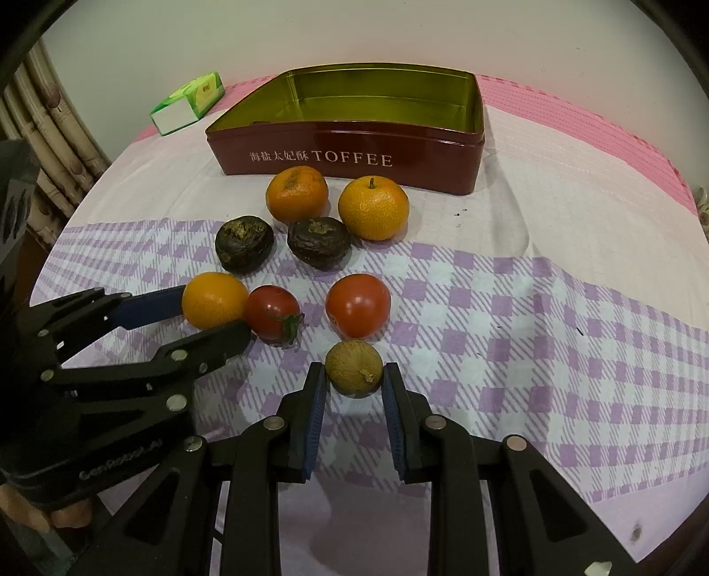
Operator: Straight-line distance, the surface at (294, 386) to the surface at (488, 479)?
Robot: 10.1 cm
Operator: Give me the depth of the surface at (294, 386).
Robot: 13.4 cm
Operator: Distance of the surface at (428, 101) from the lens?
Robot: 25.5 cm
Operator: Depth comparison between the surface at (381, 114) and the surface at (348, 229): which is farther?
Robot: The surface at (381, 114)
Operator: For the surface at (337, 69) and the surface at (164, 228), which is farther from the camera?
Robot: The surface at (337, 69)
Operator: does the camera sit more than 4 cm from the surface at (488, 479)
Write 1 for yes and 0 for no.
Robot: 1
